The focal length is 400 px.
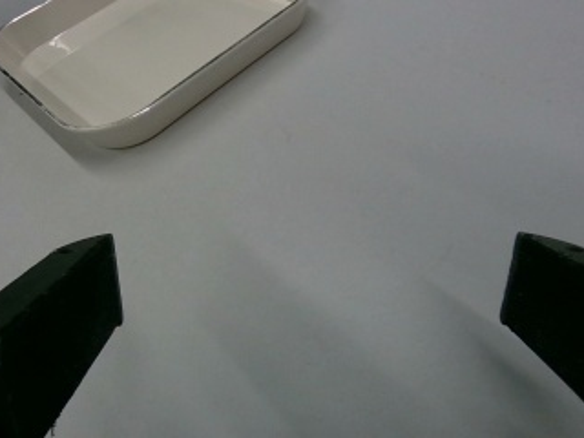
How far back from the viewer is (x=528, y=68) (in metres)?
0.17

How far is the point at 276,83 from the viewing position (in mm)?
187

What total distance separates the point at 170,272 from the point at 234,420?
0.05 m

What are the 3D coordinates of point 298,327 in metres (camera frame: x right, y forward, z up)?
(0.002, 0.117, -0.032)

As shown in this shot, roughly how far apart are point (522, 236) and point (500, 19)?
0.15m

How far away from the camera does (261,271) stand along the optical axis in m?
0.13

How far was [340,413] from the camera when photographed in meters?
0.10

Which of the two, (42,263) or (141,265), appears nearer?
(42,263)

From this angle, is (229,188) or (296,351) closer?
(296,351)

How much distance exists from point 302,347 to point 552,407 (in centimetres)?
6.2

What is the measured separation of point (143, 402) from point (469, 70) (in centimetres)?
17.7

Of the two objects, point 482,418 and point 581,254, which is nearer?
point 581,254

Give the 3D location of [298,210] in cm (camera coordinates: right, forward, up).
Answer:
(0.2, 14.2, 0.3)

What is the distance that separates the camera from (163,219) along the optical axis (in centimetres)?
14.8

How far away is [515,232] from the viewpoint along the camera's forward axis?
126 mm

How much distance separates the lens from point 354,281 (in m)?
0.12

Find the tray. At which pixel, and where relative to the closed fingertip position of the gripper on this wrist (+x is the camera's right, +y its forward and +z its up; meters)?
[188,86], offset (-0.048, 0.057, 0.064)

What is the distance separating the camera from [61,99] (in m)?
0.20
